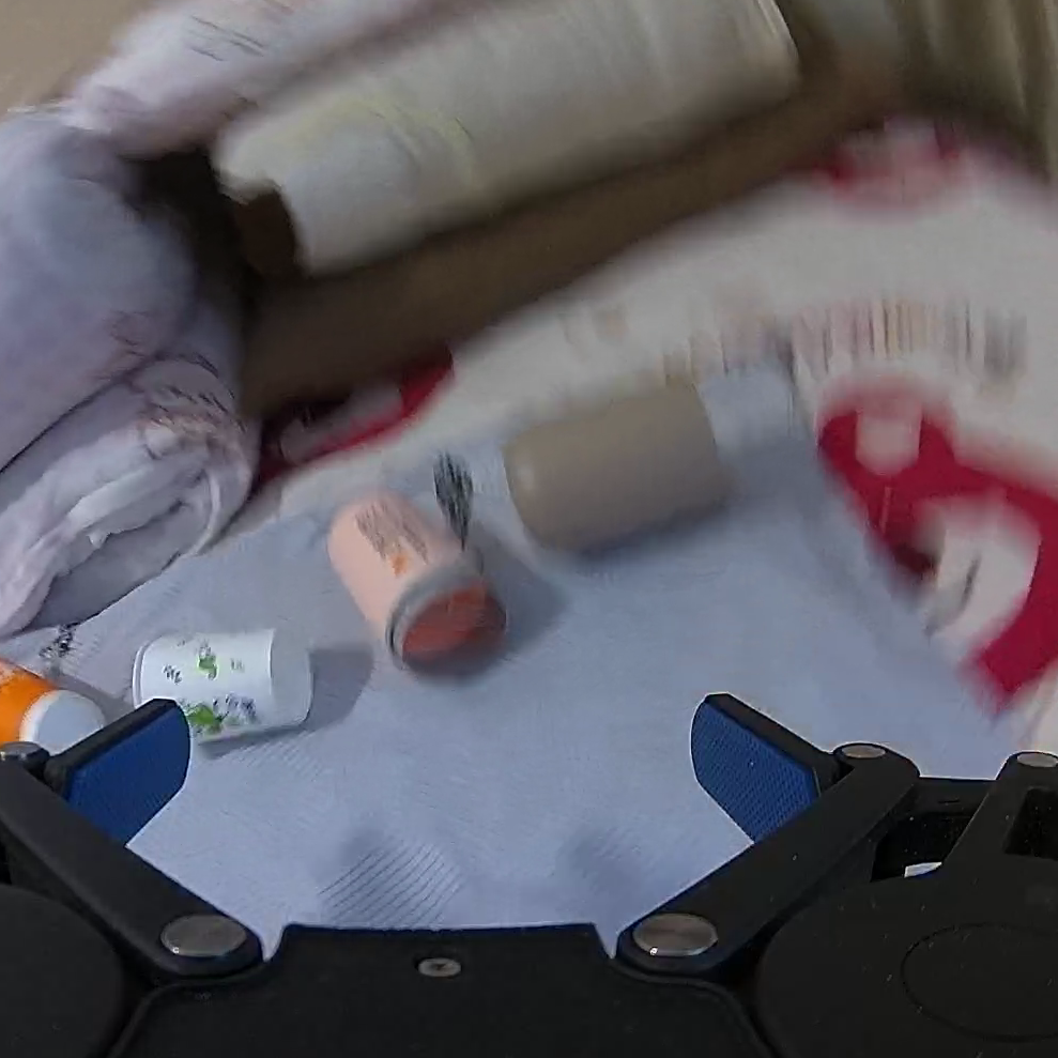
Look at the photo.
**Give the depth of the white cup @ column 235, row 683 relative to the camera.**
approximately 386 mm

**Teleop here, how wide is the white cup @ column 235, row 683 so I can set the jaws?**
approximately 55 mm

